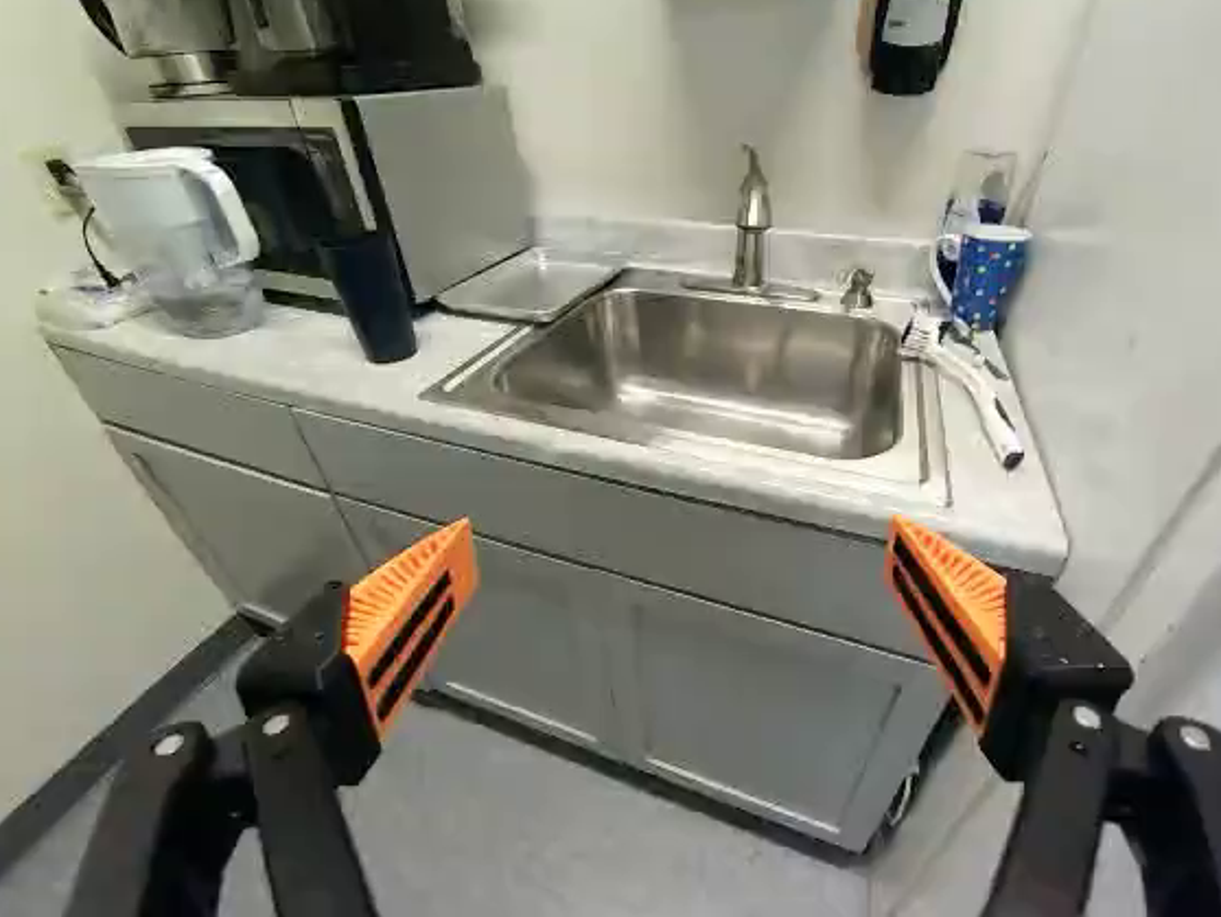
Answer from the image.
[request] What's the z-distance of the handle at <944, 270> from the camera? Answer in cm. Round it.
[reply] 81 cm
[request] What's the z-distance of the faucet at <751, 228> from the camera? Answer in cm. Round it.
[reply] 89 cm
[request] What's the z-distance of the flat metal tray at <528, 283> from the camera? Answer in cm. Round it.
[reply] 94 cm
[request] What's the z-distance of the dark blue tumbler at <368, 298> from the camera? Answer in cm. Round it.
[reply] 67 cm
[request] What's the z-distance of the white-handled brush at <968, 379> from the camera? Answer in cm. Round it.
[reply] 64 cm
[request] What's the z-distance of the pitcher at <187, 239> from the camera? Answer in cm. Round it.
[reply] 70 cm
